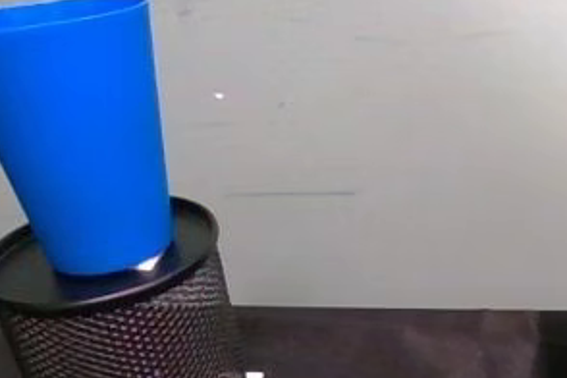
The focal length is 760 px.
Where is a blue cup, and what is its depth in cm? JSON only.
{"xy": [58, 72], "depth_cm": 21.4}
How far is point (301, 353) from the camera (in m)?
0.371
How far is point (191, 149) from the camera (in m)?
0.667
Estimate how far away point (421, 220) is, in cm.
66.6
